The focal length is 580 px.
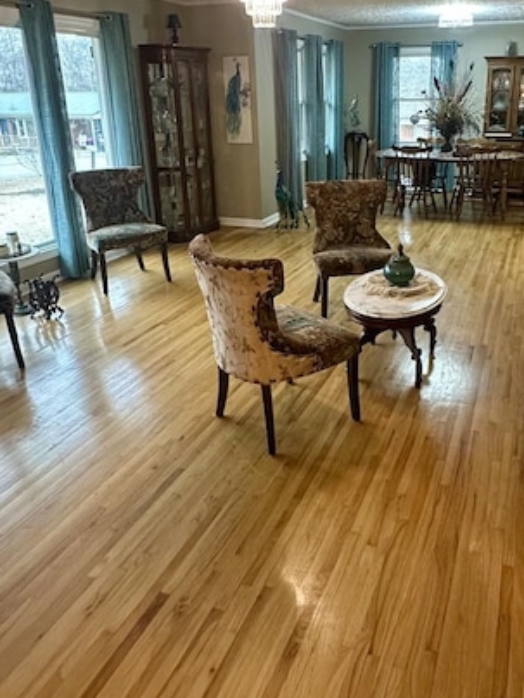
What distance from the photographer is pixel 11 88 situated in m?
4.70

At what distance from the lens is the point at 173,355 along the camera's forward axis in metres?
3.79

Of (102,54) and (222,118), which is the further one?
(222,118)

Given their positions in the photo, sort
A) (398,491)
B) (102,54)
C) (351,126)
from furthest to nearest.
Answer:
(351,126), (102,54), (398,491)

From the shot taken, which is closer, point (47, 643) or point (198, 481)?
point (47, 643)

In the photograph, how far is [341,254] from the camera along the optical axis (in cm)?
405

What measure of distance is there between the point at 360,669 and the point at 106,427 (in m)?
1.76

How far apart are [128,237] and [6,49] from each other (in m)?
1.74

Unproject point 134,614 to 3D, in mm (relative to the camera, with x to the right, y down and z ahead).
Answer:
(-389, 832, 2012)

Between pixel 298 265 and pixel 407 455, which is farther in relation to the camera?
pixel 298 265

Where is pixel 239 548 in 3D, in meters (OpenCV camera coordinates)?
(-0.06, 0.71, 2.23)

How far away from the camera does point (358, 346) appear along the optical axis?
2802 millimetres

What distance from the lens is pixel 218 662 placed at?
1823 mm

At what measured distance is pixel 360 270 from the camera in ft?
13.1

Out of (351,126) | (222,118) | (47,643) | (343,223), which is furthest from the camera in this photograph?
(351,126)

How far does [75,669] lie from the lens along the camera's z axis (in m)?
1.86

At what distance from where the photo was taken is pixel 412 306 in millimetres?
2995

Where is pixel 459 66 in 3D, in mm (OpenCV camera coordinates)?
(3085, -4419, 8217)

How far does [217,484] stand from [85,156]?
4.17 metres

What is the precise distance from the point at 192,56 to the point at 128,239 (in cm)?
240

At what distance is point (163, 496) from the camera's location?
2528 millimetres

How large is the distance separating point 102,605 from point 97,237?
342 cm

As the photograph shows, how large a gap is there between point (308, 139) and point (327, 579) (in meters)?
7.01
